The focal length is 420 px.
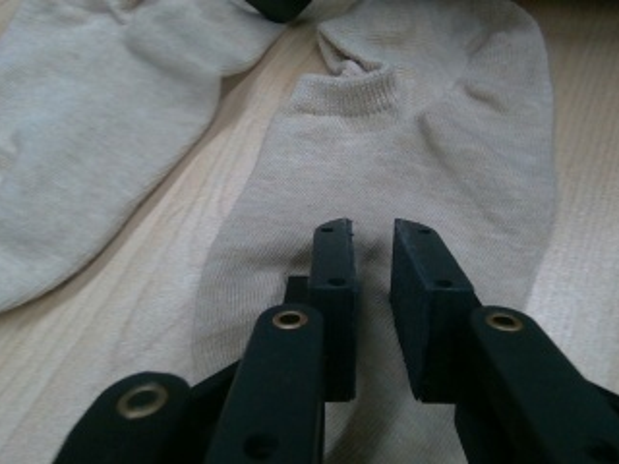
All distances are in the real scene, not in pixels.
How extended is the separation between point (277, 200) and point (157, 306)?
0.139ft

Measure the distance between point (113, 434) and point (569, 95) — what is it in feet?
0.544

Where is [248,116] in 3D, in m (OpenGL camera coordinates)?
(-0.020, 0.038, -0.142)

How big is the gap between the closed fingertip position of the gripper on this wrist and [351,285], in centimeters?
4.0

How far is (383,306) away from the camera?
0.094 metres

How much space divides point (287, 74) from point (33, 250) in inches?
3.78

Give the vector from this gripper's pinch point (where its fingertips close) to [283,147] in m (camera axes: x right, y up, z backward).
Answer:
(-0.023, 0.032, -0.008)

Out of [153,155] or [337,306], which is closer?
[337,306]

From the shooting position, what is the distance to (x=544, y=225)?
0.358ft

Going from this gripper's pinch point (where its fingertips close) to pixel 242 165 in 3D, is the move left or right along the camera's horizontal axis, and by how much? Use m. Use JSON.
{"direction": "left", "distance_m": 0.036}

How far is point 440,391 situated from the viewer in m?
0.074

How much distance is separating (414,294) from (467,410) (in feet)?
0.071

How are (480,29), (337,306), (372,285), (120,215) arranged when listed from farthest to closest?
(480,29), (120,215), (372,285), (337,306)

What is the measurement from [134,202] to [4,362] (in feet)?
0.168

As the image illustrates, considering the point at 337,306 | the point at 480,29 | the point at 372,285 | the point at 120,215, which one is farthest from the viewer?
the point at 480,29

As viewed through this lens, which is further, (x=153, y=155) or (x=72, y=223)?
(x=153, y=155)

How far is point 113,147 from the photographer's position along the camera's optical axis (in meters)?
0.123

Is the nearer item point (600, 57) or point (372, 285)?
point (372, 285)

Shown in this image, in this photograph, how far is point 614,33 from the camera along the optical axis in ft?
0.522

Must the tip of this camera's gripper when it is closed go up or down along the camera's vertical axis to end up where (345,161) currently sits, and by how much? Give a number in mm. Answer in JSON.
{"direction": "up", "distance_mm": 27}

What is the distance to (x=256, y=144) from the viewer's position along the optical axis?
132 millimetres

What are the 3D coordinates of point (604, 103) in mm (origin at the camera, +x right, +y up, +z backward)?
(105, 46, -143)

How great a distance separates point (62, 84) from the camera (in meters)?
0.145

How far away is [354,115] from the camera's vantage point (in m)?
0.126

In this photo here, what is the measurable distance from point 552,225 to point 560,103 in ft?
0.182

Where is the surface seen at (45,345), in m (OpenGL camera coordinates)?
(-0.067, -0.029, -0.109)

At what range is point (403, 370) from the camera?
0.287 ft
